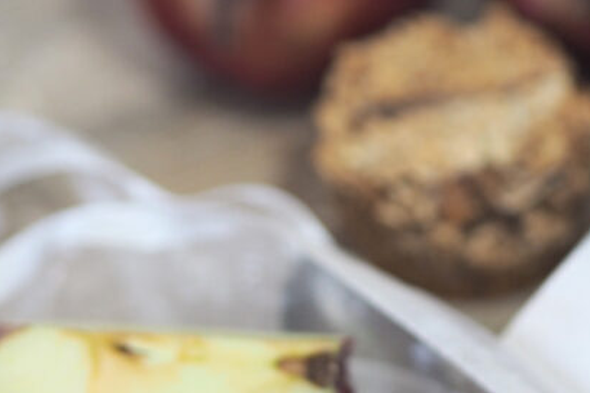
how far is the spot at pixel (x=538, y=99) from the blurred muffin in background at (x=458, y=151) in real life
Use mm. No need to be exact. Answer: Looks like 26 mm.
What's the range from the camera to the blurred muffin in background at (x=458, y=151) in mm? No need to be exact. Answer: Close to 363 mm.
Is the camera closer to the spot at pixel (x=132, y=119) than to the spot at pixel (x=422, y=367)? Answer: no
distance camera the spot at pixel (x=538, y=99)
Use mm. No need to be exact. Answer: It's about 378 mm away.
